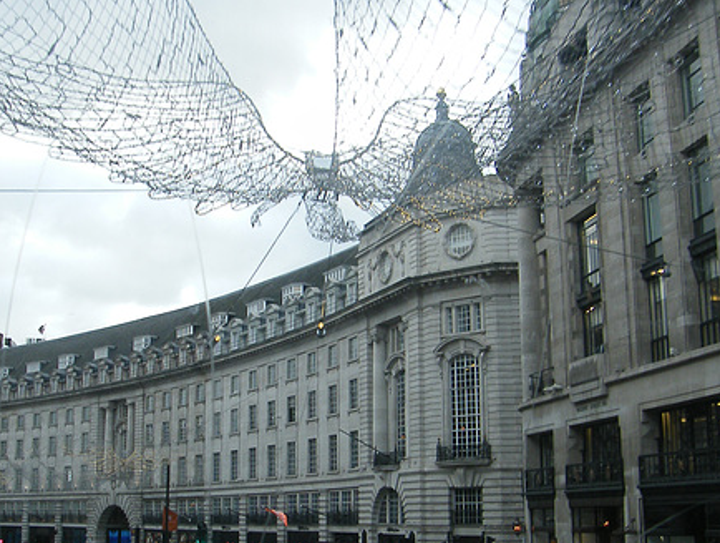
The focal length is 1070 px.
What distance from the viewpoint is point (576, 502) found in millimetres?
34183

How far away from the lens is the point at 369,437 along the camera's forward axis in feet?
207

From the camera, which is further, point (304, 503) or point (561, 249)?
point (304, 503)

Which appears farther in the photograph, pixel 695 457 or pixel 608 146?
pixel 695 457

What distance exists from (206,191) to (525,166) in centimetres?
722

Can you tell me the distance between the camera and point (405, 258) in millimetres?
60178

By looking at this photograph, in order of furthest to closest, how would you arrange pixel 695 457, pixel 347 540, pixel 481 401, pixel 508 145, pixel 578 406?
pixel 347 540
pixel 481 401
pixel 578 406
pixel 695 457
pixel 508 145

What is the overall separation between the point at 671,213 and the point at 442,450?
28488 mm

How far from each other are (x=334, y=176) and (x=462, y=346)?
42499 millimetres

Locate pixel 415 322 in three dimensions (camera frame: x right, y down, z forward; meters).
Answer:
(3.05, 2.81, 58.38)

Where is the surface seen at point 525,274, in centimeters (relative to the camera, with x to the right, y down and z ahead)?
(632, 13, 4053)

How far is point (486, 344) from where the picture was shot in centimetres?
5492

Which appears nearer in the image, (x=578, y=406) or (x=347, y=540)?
(x=578, y=406)

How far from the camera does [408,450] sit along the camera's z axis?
190 ft

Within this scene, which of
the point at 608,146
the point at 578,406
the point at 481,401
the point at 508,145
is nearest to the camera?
the point at 508,145

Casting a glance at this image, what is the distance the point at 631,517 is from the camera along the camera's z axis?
30.5m

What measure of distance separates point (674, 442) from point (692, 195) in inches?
270

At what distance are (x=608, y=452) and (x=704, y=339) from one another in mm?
6388

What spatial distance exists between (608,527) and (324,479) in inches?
1488

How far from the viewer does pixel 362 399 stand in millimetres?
64380

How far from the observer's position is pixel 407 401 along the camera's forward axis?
2305 inches

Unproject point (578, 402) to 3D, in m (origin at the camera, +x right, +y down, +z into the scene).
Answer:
(7.07, 4.25, 34.36)

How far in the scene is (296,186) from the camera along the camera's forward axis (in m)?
14.8
